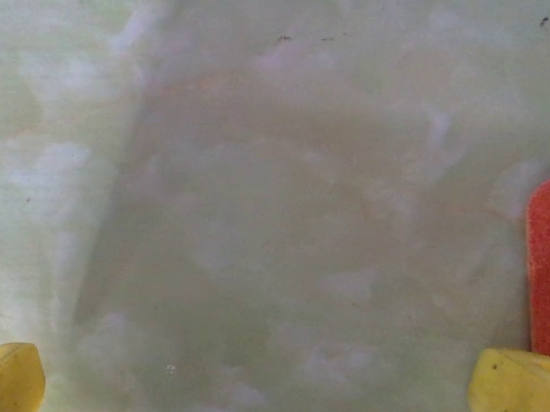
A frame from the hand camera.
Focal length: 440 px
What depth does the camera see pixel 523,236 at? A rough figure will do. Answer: 9 centimetres
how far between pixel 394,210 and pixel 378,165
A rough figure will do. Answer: 1 centimetre
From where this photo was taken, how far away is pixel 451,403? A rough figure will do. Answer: 10 centimetres
